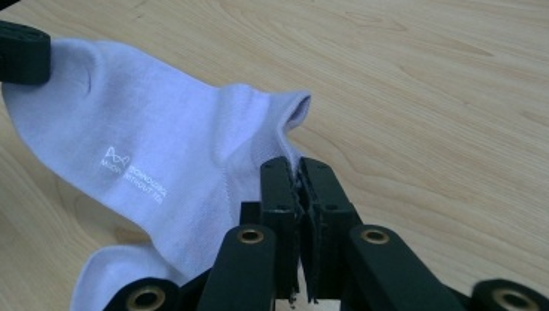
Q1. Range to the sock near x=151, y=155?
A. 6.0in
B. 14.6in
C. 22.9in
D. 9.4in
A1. A

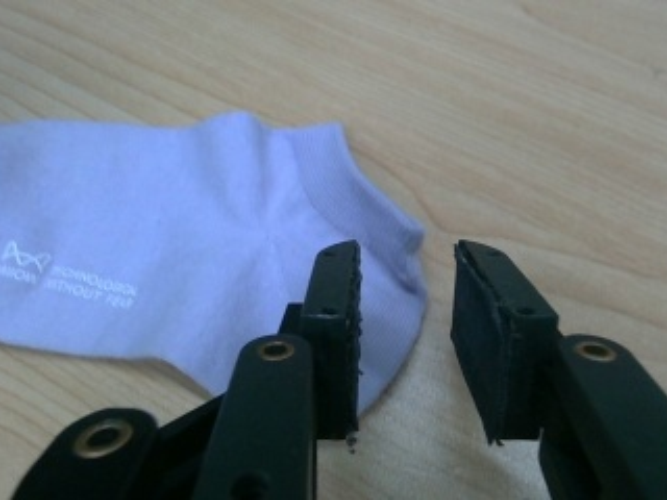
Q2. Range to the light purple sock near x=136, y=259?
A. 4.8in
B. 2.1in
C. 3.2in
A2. A

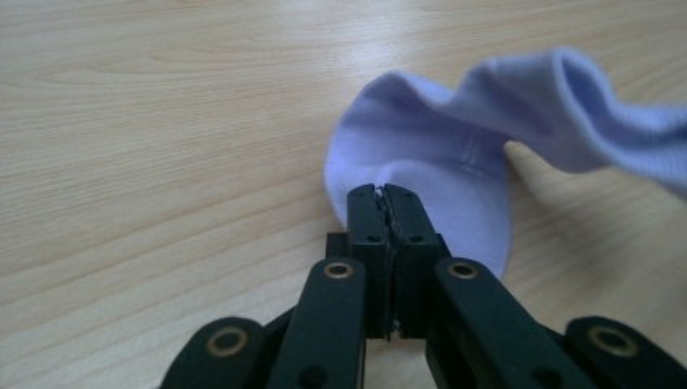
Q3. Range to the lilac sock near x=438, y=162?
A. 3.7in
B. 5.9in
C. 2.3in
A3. B

